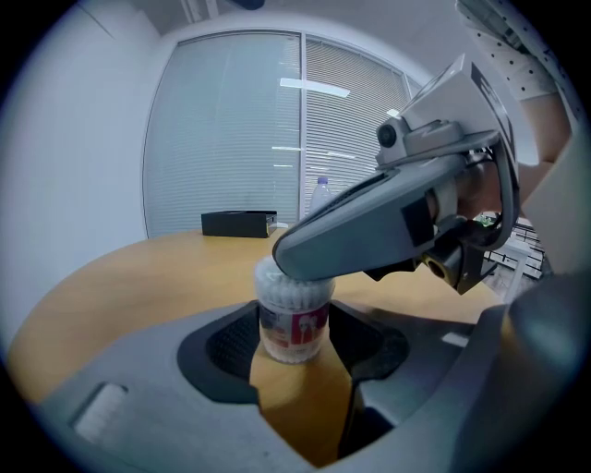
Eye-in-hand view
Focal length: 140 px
Tell me if the cotton swab container near (294, 312) is farther away than the black box near (238, 222). Return a boolean.
Answer: False
Determine whether the surface at (266, 294) or the surface at (368, 285) is closer to the camera.
Answer: The surface at (266, 294).
Say the depth of the surface at (328, 302).
Answer: 8.5 centimetres.
